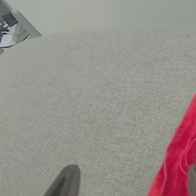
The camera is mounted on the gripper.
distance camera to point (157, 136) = 23.1 cm
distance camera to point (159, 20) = 74.3 cm
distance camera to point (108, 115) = 28.4 cm
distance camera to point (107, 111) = 29.0 cm
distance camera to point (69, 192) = 8.7 cm
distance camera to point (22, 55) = 53.0 cm
